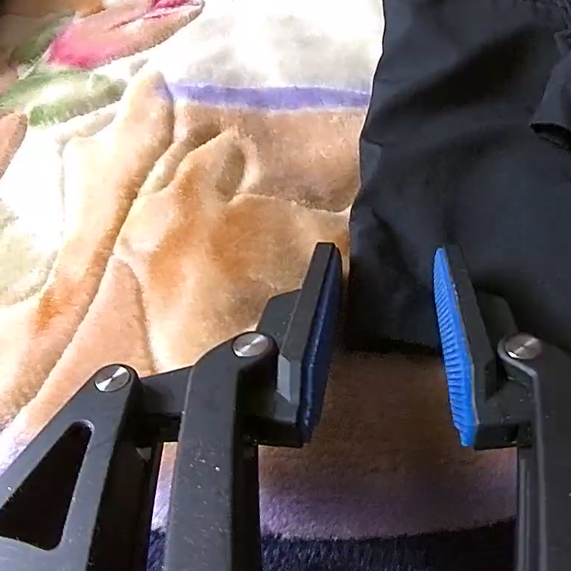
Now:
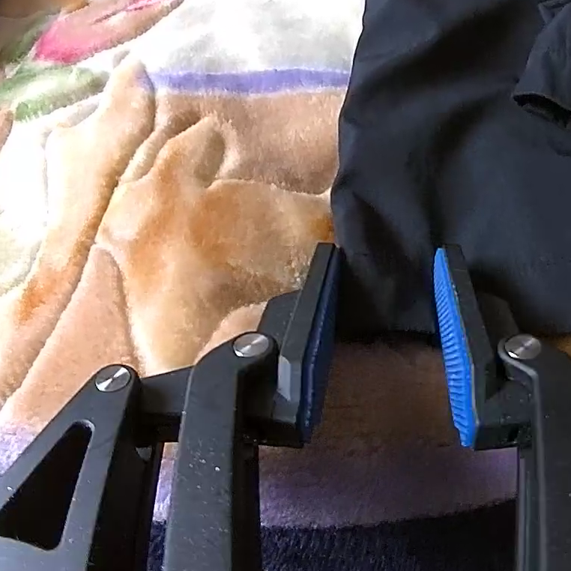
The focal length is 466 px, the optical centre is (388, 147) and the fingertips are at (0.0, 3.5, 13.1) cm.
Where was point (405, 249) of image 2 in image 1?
[419, 266]
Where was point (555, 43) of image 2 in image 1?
out of view
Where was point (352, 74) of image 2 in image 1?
[372, 96]
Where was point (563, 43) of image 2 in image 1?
out of view
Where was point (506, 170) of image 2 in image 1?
[521, 194]
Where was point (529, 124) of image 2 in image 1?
[544, 151]
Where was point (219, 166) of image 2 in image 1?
[240, 181]
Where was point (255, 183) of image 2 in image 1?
[276, 199]
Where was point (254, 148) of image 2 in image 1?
[274, 164]
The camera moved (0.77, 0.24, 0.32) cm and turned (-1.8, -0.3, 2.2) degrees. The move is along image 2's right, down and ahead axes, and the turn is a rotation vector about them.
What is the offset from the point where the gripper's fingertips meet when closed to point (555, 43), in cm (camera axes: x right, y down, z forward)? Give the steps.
Match in image 1: out of view, so can't triangulate
Depth ≈ 17.3 cm
Right of the camera ≈ 6.6 cm
Down from the camera ≈ -4.1 cm
From the fingertips = (right, down, depth) − fingertips = (6.6, -4.1, 17.3) − (0.0, 3.5, 13.1) = (6.6, -7.6, 4.2) cm
Would closing now pinch that exact spot? no
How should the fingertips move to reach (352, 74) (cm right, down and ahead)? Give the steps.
Match in image 1: (372, 96)
Lens distortion: small
Without the rotation = (372, 96) rotated by (1.8, 0.3, -2.2) degrees = (372, 82)
Shift in x = 372 − 352 = 20 px
Pixels from centre = 372 − 388 = -16 px
Depth = (focal length × move right − pixels from centre × move ahead) ÷ shift = (466 × 0.77 − (-16) × 0.32) ÷ 20 = (358.82 − (-5.12)) ÷ 20 = 363.94 ÷ 20 = 18.2 cm
Right of the camera = (x − centre x) × depth ÷ focal length = (352 − 388) × 18.2 ÷ 466 = -1.4 cm
Down from the camera = (y − centre y) × depth ÷ focal length = (74 − 147) × 18.2 ÷ 466 = -2.9 cm
From the fingertips = (right, down, depth) − fingertips = (-1.4, -2.9, 18.2) − (0.0, 3.5, 13.1) = (-1.4, -6.4, 5.1) cm
Would closing now pinch that exact spot? no
